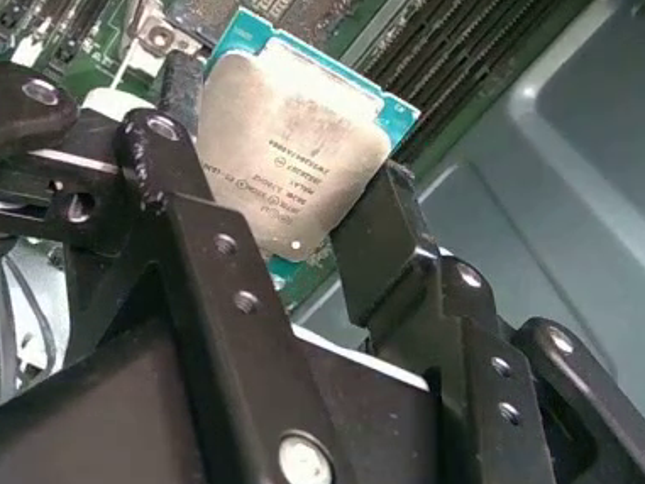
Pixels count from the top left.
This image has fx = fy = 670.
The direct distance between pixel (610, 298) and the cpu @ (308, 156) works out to 9.1 centimetres.
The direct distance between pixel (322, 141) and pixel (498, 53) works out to 12.8 centimetres.
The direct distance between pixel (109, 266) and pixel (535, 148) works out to 16.8 centimetres.
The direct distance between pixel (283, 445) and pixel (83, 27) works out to 19.4 centimetres.
